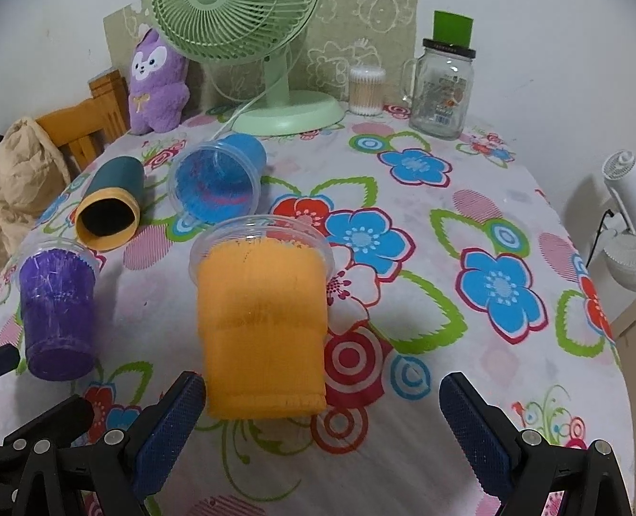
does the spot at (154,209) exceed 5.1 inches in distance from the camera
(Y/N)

Y

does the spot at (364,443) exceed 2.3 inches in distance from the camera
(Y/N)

Y

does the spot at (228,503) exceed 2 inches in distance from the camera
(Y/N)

Y

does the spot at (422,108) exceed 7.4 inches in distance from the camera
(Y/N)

Y

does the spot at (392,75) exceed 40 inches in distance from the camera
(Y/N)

N

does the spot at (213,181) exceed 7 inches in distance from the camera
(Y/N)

Y

